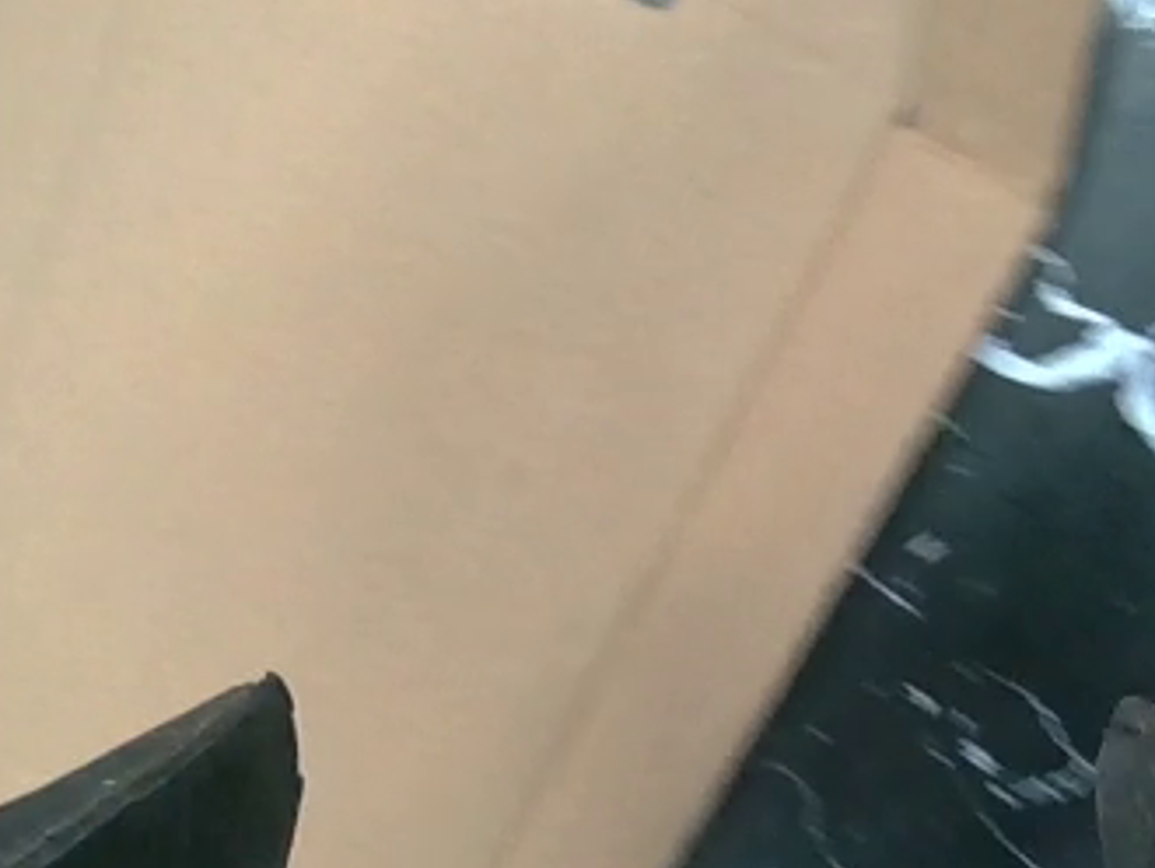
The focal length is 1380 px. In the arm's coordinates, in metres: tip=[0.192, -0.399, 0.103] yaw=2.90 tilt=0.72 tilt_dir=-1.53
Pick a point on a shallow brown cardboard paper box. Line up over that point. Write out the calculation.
Shallow brown cardboard paper box: at (432, 327)
Spot straight below the gripper: (814, 580)
Gap right in the picture: about -0.067 m
Gap up in the picture: about 0.041 m
Picture right, in the arm's axes = (cos(yaw), sin(yaw)) = (cos(2.90), sin(2.90)) = (-0.971, 0.239)
Picture up, in the arm's axes = (-sin(yaw), cos(yaw)) = (-0.239, -0.971)
Move = gap right * picture right + gap up * picture up = -0.067 * (-0.971, 0.239) + 0.041 * (-0.239, -0.971) = (0.055, -0.056) m
New position = tip + move = (0.192, -0.399) + (0.055, -0.056) = (0.247, -0.455) m
Length of the move = sqrt(0.055^2 + (-0.056)^2) = 0.078 m
Lined up before the move (within 0.02 m)? 0.078 >= 0.02, so no
